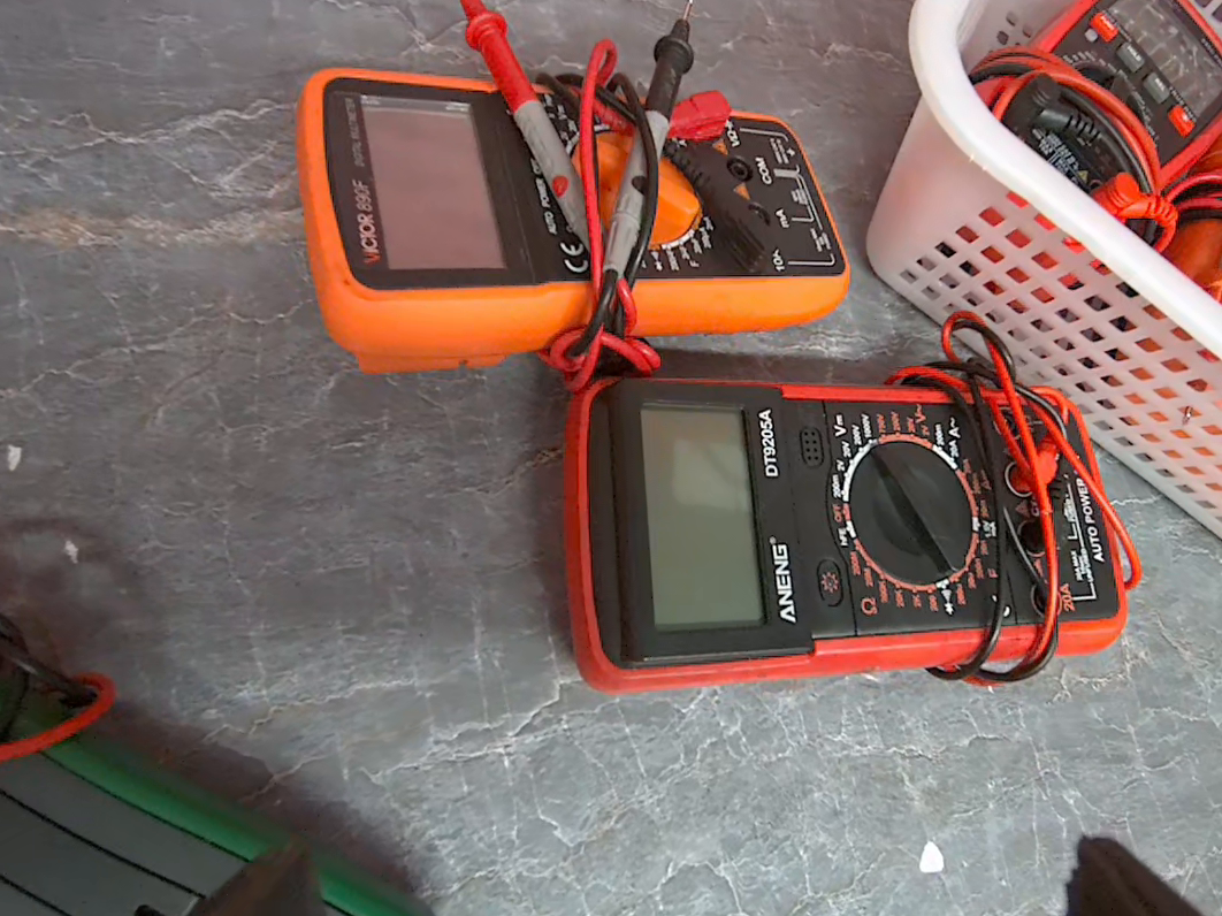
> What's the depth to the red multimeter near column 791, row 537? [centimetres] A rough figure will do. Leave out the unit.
23
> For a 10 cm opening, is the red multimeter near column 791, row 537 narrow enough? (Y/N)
Y
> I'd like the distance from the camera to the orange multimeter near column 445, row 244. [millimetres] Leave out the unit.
211
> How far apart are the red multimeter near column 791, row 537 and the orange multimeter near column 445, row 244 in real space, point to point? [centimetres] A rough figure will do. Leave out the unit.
13
